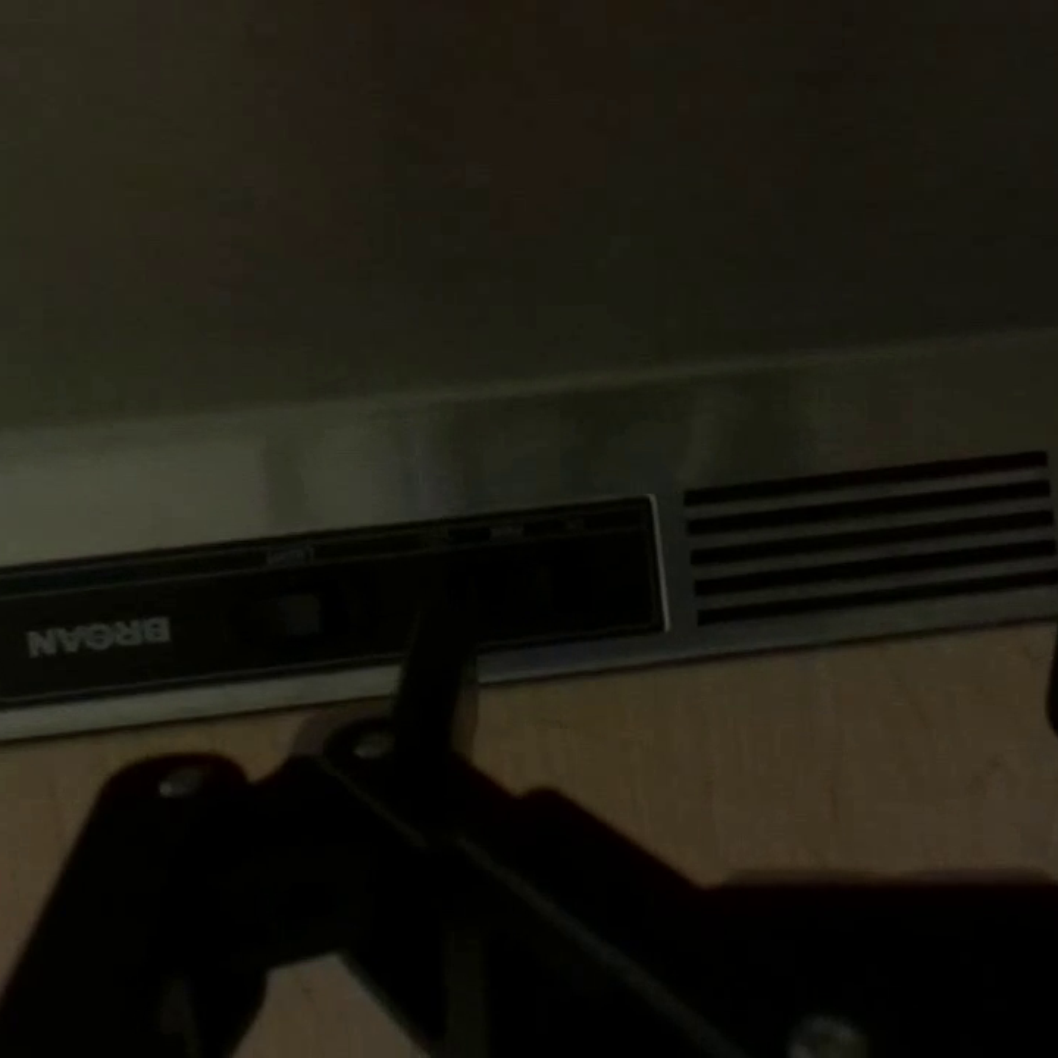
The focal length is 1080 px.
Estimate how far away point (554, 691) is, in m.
0.235
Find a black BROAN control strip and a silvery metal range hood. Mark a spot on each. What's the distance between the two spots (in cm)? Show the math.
Black BROAN control strip: pixel (144, 622), depth ≈ 22.8 cm
Silvery metal range hood: pixel (980, 291), depth ≈ 21.8 cm
Gap across the image ≈ 18.6 cm
Depth gap = 22.8 - 21.8 = 1.0 cm
Distance = √(gap across the image² + depth gap²) = √(18.6² + 1.0²) = 18.6 cm
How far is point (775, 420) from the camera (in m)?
0.232
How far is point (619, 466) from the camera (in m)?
0.231
